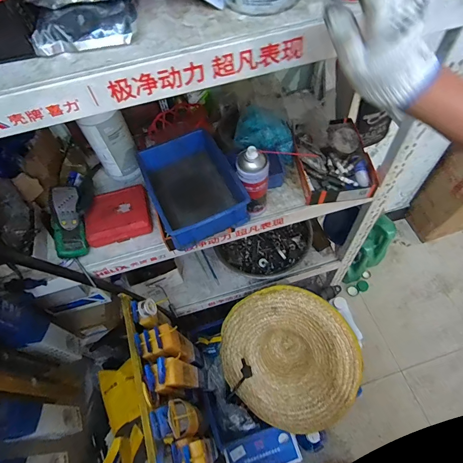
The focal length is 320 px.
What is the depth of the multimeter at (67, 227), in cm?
72.4
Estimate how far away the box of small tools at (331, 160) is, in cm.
77.9
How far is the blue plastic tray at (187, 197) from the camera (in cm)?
70.6
